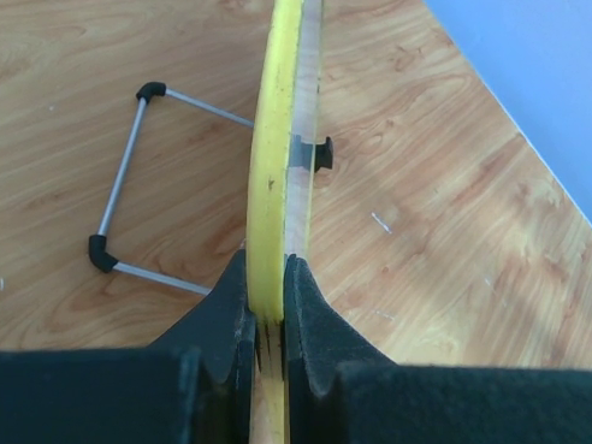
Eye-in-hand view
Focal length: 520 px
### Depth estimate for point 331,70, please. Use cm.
Roughly 54.7 cm.

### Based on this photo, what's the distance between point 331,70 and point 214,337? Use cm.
Roughly 49.9 cm.

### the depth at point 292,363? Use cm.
It's about 7.4 cm away.

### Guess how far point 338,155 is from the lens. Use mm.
496 mm.

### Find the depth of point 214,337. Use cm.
Roughly 8.4 cm.

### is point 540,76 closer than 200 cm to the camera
Yes

